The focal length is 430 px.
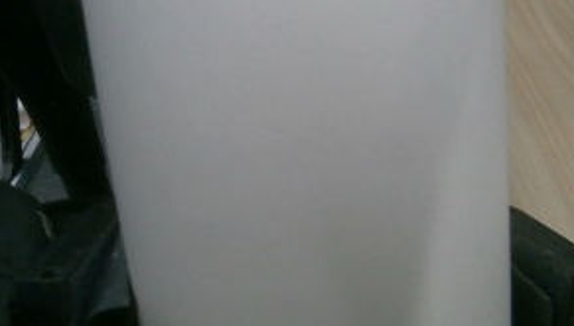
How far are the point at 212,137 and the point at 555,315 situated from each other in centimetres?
6.1

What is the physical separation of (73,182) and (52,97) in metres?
0.116

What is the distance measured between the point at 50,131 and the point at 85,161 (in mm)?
50

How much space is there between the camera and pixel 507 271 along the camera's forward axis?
0.237 feet

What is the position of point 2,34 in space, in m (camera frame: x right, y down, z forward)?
(-0.252, -0.114, 0.369)

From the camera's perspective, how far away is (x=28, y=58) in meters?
0.391

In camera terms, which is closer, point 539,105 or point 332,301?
point 332,301

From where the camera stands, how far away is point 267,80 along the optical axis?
53 mm

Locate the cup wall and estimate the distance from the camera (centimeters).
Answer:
[304, 180], 5.5 centimeters

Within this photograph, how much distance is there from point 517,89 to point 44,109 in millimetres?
425

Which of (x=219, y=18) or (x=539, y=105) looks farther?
(x=539, y=105)

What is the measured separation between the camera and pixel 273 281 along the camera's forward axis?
0.057m

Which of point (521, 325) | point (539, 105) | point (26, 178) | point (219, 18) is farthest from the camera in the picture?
point (26, 178)

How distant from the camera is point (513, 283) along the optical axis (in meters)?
0.076

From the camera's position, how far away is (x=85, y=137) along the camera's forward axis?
46.8cm

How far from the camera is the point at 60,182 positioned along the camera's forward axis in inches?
20.36

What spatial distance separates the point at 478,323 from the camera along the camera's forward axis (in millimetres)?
65

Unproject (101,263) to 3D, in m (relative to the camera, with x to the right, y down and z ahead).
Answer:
(-0.032, 0.017, 0.070)
